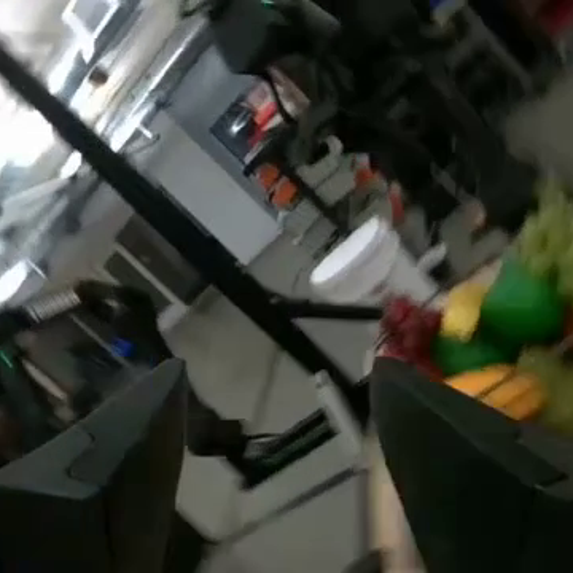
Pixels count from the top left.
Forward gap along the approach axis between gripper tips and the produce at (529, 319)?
~0.325 m
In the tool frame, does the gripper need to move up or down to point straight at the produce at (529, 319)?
down
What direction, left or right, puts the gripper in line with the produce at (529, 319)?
right
